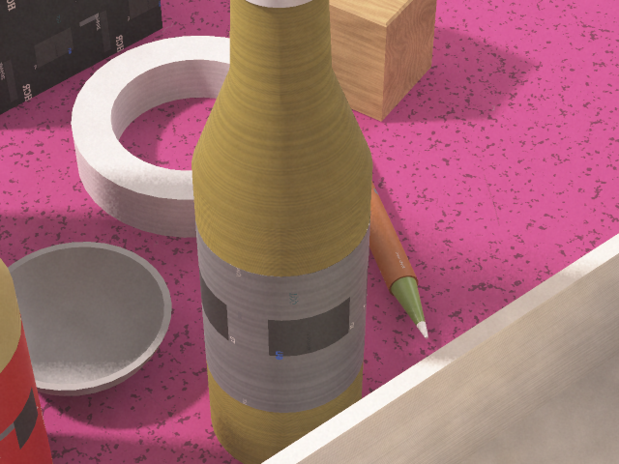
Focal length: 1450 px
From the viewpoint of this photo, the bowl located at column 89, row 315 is 61.0 cm away.
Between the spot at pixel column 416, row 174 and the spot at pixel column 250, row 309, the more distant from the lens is the spot at pixel column 416, row 174.
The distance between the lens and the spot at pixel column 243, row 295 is 48.9 cm.
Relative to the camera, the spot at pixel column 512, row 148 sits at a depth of 68.7 cm.
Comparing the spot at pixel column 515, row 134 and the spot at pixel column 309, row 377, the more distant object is the spot at pixel column 515, row 134.
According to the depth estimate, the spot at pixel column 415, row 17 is 68.1 cm from the camera.
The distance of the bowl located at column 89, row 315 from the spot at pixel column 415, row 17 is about 20.8 cm.
